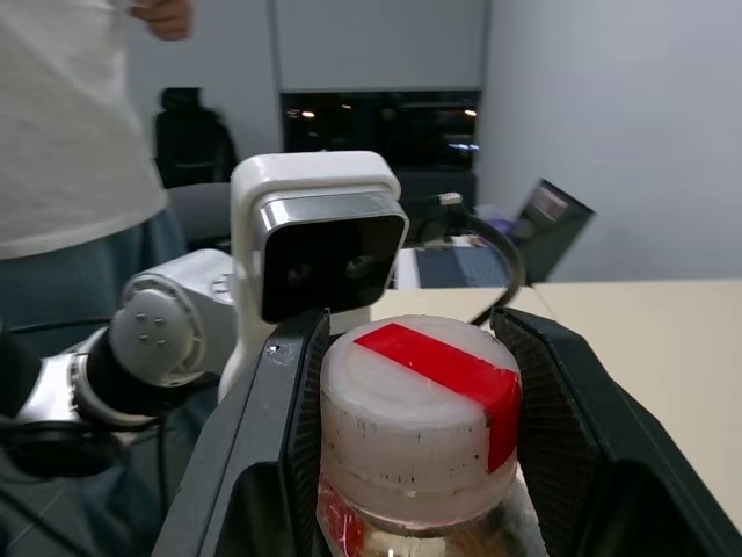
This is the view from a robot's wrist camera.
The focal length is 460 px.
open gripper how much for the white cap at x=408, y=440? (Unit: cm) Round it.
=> 3 cm.
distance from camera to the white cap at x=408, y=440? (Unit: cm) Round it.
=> 7 cm.
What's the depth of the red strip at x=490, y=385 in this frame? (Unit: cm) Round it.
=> 8 cm.
